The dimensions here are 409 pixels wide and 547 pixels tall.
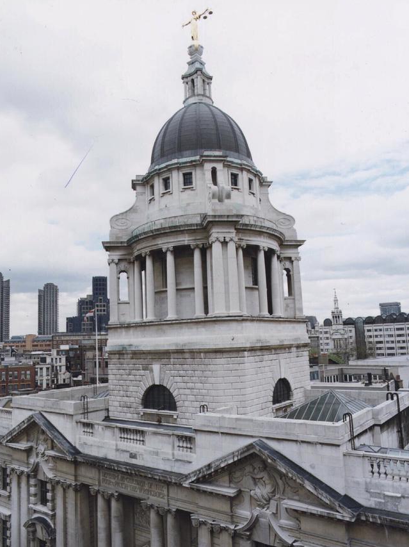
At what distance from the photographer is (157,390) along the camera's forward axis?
87.2 feet

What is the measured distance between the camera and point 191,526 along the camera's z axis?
67.8ft

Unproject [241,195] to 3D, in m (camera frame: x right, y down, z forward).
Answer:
(2.62, -5.52, 30.36)

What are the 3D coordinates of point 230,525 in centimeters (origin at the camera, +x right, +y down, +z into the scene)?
(107, 1030, 1764)

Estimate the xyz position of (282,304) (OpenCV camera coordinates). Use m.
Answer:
(5.55, 2.18, 30.55)

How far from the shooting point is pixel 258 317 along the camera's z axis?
26412 millimetres

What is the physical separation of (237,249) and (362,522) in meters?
16.6

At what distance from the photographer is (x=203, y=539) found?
18.4m

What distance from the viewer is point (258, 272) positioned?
28919mm

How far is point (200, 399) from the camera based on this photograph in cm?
2429

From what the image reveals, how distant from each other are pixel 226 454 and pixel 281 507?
3.06 meters

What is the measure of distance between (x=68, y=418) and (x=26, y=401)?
5175 millimetres

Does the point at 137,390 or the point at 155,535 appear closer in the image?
the point at 155,535

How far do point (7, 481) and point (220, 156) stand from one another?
26907 millimetres

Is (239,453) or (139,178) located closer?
(239,453)

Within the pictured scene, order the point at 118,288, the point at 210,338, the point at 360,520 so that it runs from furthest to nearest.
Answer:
1. the point at 118,288
2. the point at 210,338
3. the point at 360,520

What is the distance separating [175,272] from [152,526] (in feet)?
47.7

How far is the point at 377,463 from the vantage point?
14.8 metres

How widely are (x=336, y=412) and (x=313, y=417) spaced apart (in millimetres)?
1220

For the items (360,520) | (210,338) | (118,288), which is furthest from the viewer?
(118,288)

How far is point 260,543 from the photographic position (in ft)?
57.2

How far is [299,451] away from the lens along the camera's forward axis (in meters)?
16.5

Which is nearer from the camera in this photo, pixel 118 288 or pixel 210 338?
pixel 210 338
